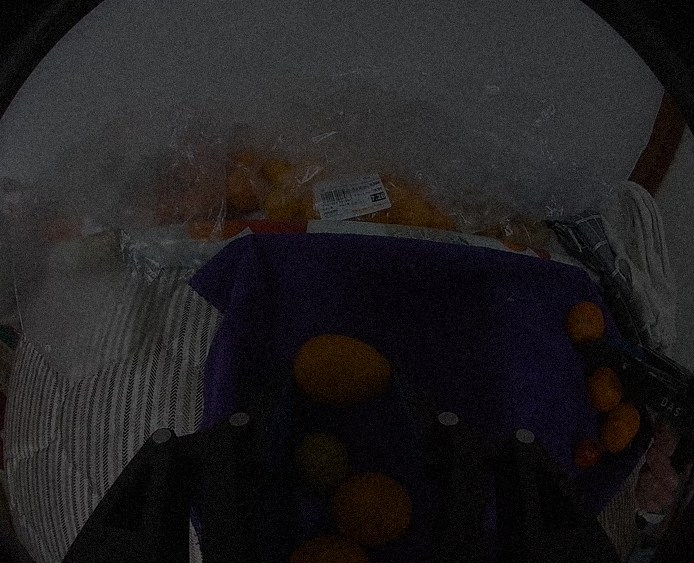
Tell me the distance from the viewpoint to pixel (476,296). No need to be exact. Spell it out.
Eighteen centimetres
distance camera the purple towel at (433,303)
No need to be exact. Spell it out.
Seventeen centimetres
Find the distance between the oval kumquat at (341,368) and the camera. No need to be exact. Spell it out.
Ten centimetres
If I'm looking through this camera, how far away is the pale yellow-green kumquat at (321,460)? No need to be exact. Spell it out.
Nine centimetres
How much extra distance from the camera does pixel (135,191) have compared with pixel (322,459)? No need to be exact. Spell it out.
Four centimetres
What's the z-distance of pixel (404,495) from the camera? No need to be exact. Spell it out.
Eight centimetres
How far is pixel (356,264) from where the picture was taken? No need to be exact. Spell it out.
Sixteen centimetres
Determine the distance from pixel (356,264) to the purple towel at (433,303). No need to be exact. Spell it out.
Six centimetres
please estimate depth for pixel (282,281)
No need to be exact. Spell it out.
Fifteen centimetres
